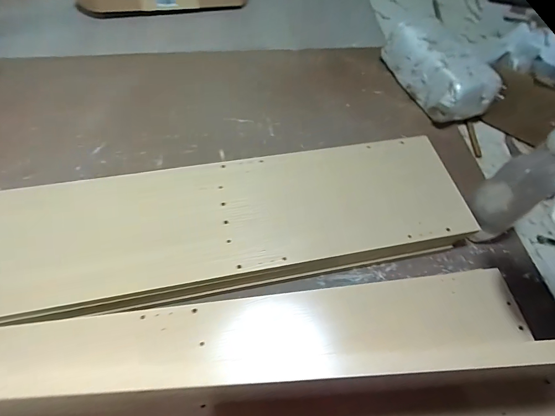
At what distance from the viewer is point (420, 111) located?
718 mm

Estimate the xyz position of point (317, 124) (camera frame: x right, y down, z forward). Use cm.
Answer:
(8.4, -17.3, 69.2)

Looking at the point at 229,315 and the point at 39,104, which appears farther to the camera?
the point at 39,104

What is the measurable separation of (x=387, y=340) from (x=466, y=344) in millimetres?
104

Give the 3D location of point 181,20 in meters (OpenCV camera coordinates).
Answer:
(-0.258, -0.506, 0.900)

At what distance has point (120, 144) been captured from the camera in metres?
0.63

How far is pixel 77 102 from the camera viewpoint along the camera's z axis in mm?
656

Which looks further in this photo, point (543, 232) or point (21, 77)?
point (21, 77)

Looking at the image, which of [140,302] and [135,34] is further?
[135,34]

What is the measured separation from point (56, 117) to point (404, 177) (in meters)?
0.66

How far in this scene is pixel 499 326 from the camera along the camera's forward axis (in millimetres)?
448

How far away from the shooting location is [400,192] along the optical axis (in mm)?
534

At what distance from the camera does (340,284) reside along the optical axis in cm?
52.1

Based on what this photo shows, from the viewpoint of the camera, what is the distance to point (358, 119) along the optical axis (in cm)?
69.8

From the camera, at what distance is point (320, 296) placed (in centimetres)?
46.2

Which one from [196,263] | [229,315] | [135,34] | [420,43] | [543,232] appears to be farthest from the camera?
[135,34]

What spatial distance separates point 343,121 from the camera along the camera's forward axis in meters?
0.69

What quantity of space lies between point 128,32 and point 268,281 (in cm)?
74.7

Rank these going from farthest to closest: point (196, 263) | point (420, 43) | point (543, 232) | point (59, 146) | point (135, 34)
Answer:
1. point (135, 34)
2. point (420, 43)
3. point (59, 146)
4. point (543, 232)
5. point (196, 263)

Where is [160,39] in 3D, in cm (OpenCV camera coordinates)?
(-31.2, -44.9, 88.7)

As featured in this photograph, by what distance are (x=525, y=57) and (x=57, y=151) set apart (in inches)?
37.98

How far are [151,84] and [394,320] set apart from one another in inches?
24.17

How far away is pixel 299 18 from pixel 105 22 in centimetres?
50.1
